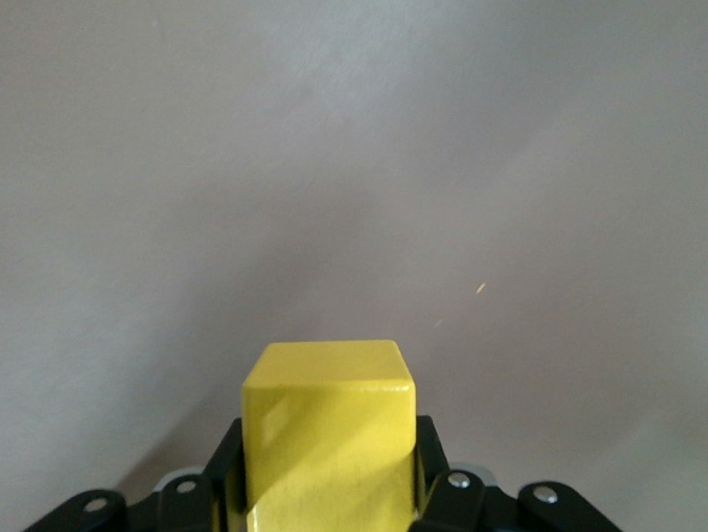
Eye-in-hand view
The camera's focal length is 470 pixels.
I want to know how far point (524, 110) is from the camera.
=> Its depth is about 13.3 in.
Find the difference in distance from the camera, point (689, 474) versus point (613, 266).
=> Point (689, 474) sits 2.6 in further back.
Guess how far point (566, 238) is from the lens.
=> Approximately 14.4 in.
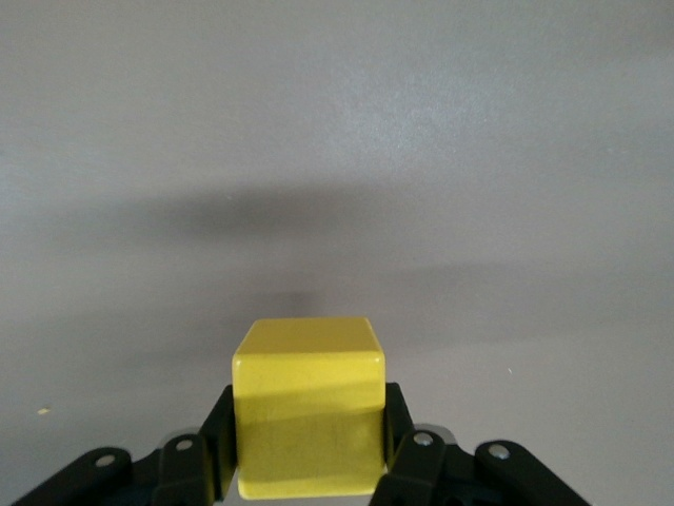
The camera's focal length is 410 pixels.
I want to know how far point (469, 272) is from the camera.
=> Its depth is about 9.7 in.
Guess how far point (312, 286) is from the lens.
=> Approximately 9.8 in.
